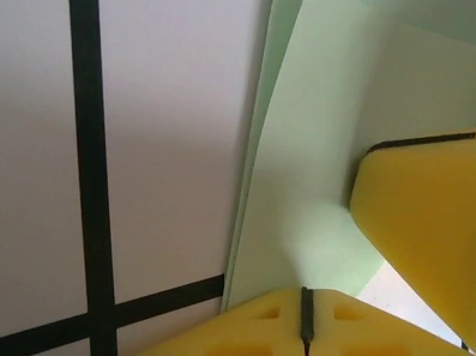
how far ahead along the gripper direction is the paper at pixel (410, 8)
0.041 m
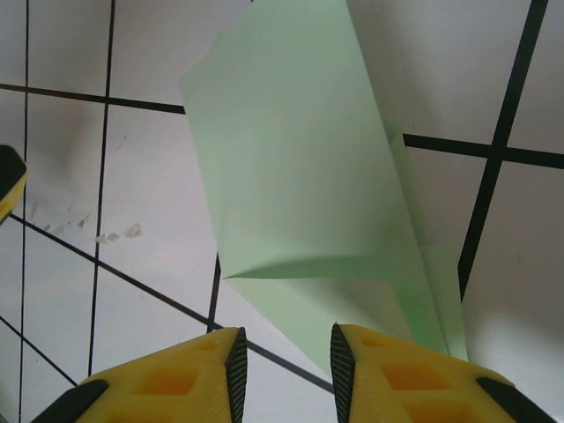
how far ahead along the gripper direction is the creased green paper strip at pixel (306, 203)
0.059 m
